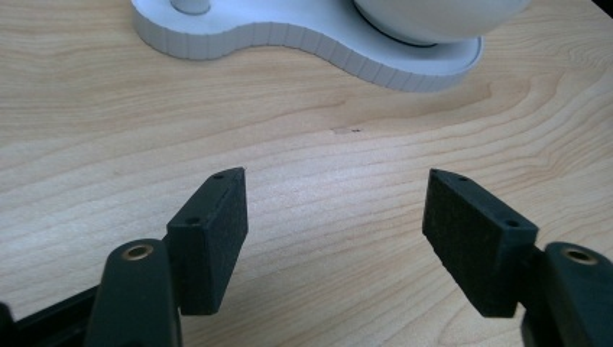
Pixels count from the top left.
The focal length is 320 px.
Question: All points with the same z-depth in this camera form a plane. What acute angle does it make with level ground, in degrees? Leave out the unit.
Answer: 34

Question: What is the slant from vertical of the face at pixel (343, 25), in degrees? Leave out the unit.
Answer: 89

